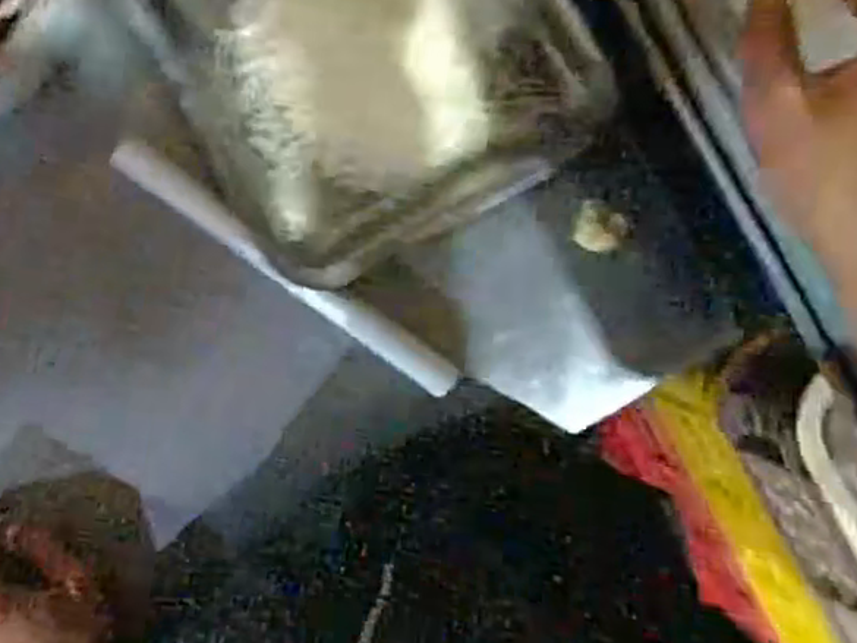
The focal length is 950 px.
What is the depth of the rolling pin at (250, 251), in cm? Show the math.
Endpoints: (117, 144), (457, 388)
Actual size ≈ 25.9 cm
Apparent size = √((457 − 117)² + (388 − 144)²) = 418 px
Distance from the camera = focal length × actual size / apparent size = 950 × 25.9 / 418 = 58.9 cm
